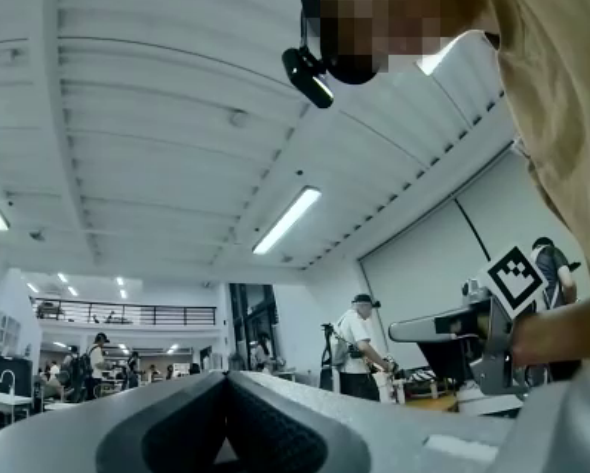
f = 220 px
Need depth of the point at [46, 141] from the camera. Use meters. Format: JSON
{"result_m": 0.963}
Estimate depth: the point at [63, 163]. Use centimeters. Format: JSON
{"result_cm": 117.4}
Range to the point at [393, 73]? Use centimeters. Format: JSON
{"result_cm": 175.5}
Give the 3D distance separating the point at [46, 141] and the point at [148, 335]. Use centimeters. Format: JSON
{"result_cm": 398.6}
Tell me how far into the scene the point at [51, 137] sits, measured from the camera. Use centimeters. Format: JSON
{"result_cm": 96.1}
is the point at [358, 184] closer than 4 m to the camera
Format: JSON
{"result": true}
